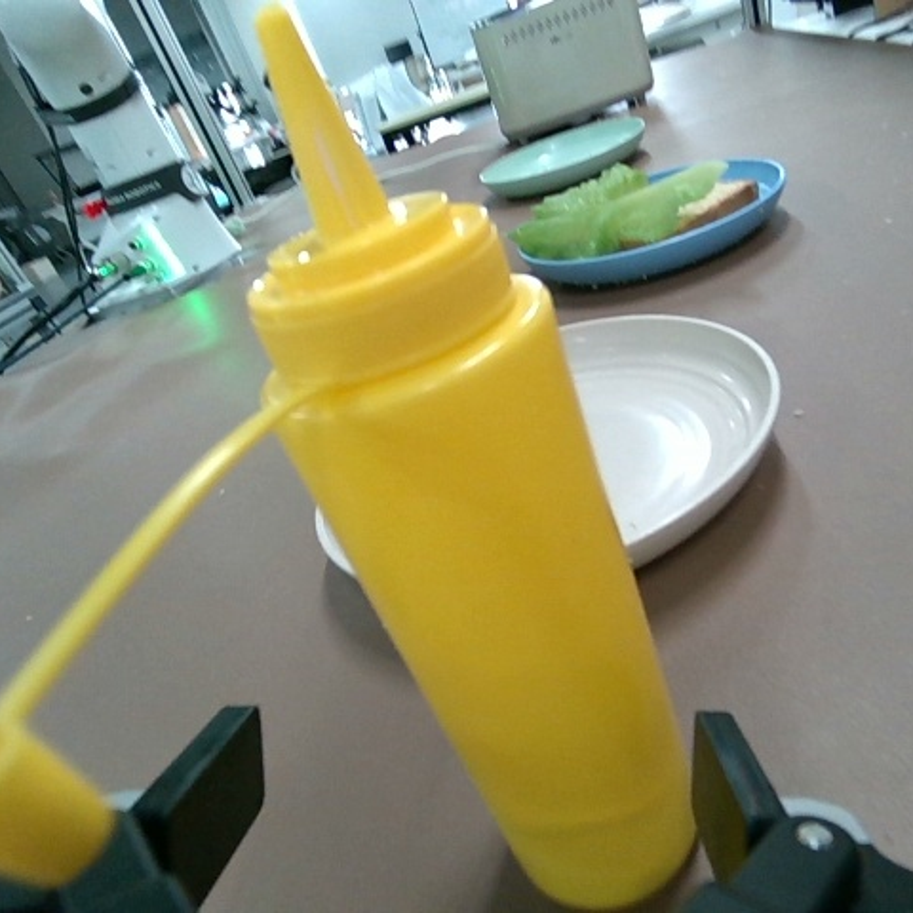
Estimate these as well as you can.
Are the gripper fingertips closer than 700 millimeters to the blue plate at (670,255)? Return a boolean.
True
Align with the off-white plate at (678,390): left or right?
Right.
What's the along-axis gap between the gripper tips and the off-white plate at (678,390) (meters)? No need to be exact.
0.17 meters.
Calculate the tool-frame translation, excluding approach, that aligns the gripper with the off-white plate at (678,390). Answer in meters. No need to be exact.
Right: 0.08 meters, up: 0.07 meters.
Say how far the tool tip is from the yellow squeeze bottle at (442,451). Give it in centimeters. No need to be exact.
9 centimeters.
